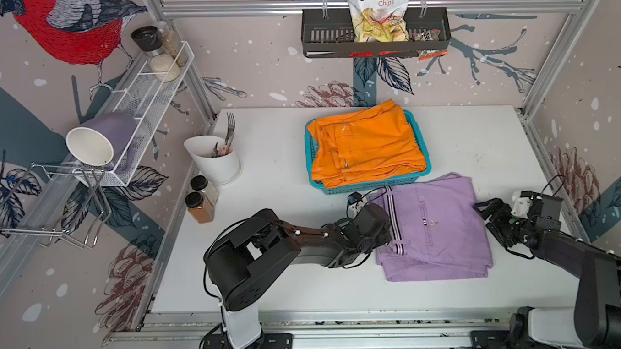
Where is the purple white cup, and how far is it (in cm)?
(99, 140), 61.8 cm
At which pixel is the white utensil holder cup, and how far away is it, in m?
(225, 169), 0.990 m
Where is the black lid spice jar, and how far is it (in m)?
(149, 38), 0.795 m
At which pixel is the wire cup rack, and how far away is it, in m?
(54, 204), 0.595 m
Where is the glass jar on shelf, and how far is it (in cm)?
(171, 43), 86.6 cm
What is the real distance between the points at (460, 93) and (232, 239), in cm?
99.2
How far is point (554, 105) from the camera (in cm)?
117.8
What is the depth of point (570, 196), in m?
1.045
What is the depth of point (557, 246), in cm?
61.8
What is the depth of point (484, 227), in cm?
92.9
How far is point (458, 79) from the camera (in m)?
1.204
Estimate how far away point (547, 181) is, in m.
1.053
